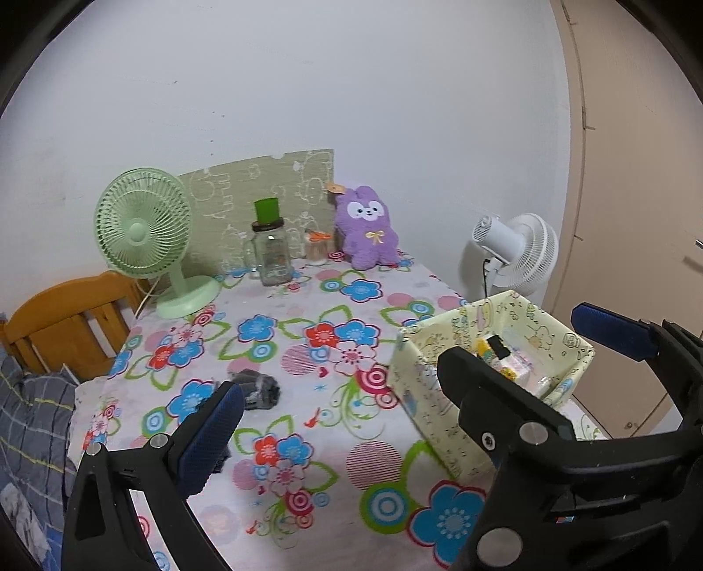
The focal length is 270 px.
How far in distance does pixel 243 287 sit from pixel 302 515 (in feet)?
1.62

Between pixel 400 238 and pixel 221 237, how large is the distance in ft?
1.65

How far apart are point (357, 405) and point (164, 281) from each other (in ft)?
2.06

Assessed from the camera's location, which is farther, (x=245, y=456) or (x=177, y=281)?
(x=177, y=281)

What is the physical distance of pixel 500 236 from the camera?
67.4cm

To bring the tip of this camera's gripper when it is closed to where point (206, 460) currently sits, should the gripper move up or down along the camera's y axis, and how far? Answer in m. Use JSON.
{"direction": "down", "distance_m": 0.017}

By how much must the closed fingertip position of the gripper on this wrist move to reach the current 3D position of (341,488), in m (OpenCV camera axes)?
(-0.012, 0.141, 0.089)

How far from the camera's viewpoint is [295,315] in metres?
0.47

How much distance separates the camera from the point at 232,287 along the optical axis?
1.918ft

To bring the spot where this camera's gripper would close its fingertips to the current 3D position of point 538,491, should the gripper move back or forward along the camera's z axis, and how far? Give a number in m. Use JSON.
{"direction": "back", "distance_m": 0.098}

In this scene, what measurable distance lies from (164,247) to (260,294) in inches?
8.89

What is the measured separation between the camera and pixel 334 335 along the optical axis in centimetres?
42.4

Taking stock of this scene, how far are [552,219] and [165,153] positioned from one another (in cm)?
145.4

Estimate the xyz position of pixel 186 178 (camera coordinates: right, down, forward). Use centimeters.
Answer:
(-40.2, -31.0, 50.5)

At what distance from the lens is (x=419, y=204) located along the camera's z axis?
740mm

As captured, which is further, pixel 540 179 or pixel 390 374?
pixel 540 179

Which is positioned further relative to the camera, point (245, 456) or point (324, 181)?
point (324, 181)

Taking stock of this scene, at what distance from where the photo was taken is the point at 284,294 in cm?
54.2

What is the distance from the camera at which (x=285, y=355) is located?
38.8 centimetres

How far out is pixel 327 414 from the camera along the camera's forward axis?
29.9cm

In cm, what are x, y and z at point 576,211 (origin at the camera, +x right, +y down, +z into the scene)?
(96.1, -41.2, 82.3)

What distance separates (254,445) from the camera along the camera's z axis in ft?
0.86

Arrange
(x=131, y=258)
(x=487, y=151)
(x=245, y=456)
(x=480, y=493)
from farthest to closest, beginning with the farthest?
(x=487, y=151)
(x=131, y=258)
(x=245, y=456)
(x=480, y=493)

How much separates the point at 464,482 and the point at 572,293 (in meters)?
1.18

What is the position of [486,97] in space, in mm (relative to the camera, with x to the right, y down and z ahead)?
(429, -680, 601)

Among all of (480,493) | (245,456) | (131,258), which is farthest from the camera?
(131,258)

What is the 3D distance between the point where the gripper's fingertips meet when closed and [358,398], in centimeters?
20.2
